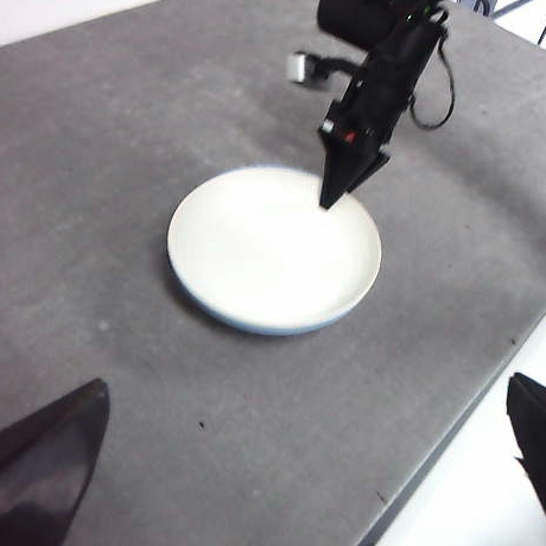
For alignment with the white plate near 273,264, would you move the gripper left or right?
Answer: Left
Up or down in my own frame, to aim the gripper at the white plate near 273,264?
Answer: Down
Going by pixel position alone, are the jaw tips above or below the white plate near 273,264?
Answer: Below
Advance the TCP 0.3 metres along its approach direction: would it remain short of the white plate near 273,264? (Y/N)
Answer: Y
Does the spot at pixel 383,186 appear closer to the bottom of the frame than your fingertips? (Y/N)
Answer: N
